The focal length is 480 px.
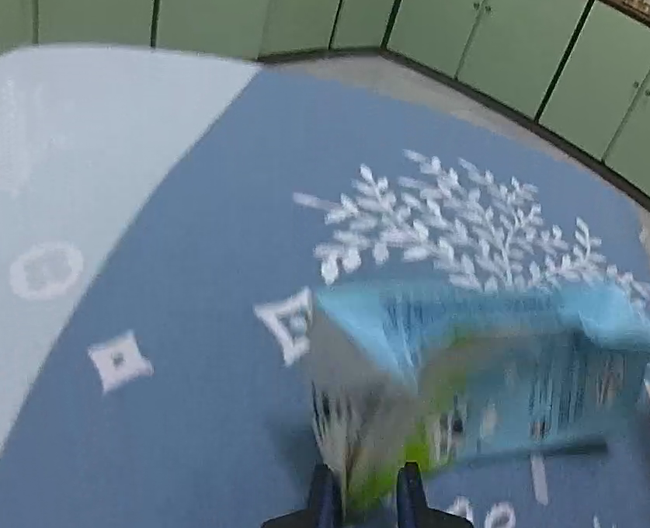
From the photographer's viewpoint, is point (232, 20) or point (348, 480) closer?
point (348, 480)

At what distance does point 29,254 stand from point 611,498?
0.794ft

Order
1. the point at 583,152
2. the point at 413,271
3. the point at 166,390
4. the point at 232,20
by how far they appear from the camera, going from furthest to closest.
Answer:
the point at 583,152 → the point at 232,20 → the point at 413,271 → the point at 166,390

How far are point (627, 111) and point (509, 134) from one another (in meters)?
0.535

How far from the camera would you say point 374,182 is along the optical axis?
0.250 metres

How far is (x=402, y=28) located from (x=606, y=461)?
248.6 centimetres

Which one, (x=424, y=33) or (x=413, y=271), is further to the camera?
(x=424, y=33)

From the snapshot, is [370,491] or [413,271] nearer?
[370,491]

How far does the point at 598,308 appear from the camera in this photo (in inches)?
5.30

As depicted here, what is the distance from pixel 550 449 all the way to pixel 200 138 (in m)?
0.229

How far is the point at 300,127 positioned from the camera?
28.6cm

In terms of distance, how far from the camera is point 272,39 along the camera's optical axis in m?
1.826

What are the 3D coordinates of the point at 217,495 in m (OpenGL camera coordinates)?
(-0.030, -0.060, -0.114)

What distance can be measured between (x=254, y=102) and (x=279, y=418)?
0.751ft

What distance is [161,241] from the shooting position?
0.608ft

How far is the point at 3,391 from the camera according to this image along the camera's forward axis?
122 millimetres

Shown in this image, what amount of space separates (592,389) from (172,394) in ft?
0.435

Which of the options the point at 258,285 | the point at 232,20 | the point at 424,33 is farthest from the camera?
the point at 424,33

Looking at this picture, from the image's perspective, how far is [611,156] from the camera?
1764 millimetres

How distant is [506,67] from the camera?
77.03 inches

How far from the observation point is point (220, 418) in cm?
13.2

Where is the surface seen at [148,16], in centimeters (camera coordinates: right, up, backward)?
(-59.7, 85.8, -138.0)

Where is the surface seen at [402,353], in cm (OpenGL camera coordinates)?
(1.7, -1.9, -10.1)
